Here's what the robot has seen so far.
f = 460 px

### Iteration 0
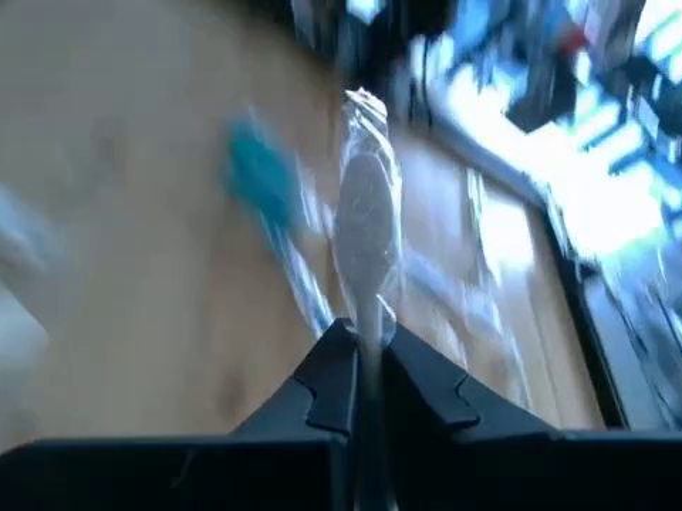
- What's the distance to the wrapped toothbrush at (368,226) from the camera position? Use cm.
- Roughly 10.7 cm.
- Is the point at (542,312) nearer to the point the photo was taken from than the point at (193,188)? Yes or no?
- No.
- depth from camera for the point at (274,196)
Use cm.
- Roughly 40.2 cm.

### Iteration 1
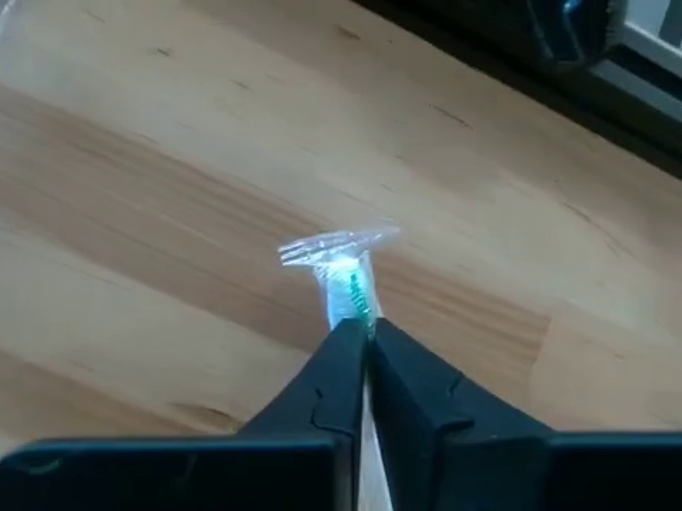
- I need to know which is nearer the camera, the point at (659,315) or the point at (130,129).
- The point at (130,129).
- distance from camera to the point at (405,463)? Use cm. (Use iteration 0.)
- Roughly 7.7 cm.
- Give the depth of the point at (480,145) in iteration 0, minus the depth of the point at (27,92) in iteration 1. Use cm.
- 62.7 cm.
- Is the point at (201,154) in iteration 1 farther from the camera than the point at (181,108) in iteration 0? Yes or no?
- No.
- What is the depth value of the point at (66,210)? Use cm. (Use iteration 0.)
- Roughly 28.6 cm.
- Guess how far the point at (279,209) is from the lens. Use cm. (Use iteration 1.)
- Roughly 12.0 cm.
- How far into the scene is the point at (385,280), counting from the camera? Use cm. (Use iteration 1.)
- Roughly 12.3 cm.
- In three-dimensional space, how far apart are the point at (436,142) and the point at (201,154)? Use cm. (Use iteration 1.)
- Roughly 6.5 cm.
